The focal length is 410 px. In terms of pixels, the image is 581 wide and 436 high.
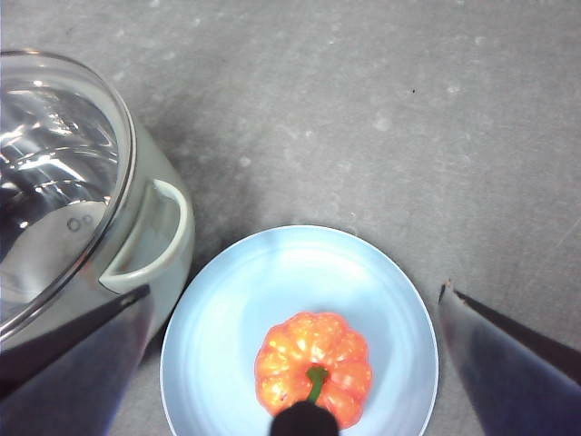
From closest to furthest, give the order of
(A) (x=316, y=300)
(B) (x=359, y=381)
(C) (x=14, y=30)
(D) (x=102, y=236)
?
1. (D) (x=102, y=236)
2. (B) (x=359, y=381)
3. (A) (x=316, y=300)
4. (C) (x=14, y=30)

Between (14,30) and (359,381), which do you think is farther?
(14,30)

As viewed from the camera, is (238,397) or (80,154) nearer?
(238,397)

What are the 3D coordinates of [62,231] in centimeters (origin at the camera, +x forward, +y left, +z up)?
(37.7, 21.6, -1.3)

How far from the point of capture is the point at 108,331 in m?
0.10

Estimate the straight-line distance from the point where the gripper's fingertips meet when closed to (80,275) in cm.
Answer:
14.7

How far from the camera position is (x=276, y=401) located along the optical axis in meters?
0.25

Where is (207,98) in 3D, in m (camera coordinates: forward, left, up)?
(0.459, 0.101, 0.132)

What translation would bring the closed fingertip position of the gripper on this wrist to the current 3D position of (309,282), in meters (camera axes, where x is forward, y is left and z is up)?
(0.210, -0.010, -0.029)

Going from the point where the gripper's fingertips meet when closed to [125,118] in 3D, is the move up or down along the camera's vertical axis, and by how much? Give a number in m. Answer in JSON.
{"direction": "up", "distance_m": 0.090}

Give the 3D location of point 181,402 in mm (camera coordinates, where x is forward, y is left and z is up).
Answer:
(297, 84, -135)

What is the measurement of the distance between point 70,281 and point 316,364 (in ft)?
0.49

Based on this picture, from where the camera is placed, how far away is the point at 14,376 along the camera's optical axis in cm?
7.4

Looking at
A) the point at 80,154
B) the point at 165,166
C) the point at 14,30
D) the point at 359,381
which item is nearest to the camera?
the point at 359,381

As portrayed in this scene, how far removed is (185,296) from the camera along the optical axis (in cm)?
32.3

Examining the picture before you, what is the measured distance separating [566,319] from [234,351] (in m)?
0.26

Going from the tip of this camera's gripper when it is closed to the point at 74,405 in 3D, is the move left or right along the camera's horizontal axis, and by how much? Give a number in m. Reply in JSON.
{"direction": "left", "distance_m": 0.048}

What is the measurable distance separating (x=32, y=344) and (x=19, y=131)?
32.7 centimetres

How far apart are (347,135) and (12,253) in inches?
13.07

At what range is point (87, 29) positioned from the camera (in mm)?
541

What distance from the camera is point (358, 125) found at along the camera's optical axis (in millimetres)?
420

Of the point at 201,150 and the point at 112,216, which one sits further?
the point at 201,150

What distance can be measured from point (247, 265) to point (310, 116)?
0.590ft

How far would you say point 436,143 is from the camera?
40.0cm

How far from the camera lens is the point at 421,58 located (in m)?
0.46

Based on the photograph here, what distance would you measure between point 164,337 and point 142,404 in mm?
51

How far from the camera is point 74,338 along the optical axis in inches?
3.55
